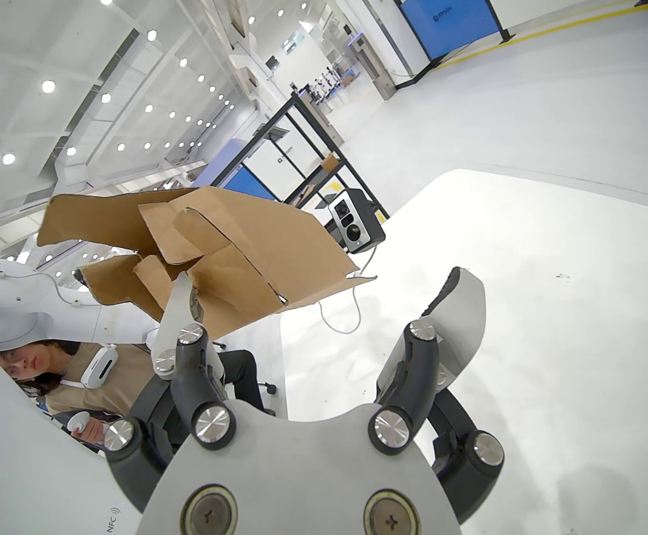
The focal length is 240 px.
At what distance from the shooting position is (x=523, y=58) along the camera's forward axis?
1.72m

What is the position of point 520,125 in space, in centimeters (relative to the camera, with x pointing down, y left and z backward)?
(-83.4, -129.3, -132.9)

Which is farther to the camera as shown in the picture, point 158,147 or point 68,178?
point 158,147

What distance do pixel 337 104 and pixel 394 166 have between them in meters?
3.40

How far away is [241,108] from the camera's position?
528.6cm

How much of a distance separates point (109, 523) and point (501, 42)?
3981 mm

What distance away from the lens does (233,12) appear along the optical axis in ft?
14.22

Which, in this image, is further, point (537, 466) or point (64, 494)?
point (64, 494)

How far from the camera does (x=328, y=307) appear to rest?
1.895 ft

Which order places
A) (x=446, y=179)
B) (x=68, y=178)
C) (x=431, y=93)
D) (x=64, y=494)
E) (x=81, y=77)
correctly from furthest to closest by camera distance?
(x=68, y=178) > (x=81, y=77) > (x=431, y=93) > (x=446, y=179) > (x=64, y=494)

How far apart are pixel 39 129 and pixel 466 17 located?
19.823ft

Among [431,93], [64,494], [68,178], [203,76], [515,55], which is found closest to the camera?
[64,494]

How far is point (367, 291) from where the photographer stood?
0.52 m

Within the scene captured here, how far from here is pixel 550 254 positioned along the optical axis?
0.961ft

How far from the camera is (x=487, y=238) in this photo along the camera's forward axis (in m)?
0.38

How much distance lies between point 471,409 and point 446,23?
4080mm

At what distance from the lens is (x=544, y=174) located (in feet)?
3.39

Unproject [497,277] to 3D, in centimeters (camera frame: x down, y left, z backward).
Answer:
(2.0, -27.2, -32.9)

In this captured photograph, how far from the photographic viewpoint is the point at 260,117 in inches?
201.70

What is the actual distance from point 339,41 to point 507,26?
3.19 m

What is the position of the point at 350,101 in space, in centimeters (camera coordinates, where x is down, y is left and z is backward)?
(-316.5, -84.4, -461.0)

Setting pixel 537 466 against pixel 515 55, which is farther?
pixel 515 55

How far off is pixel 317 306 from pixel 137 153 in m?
6.52
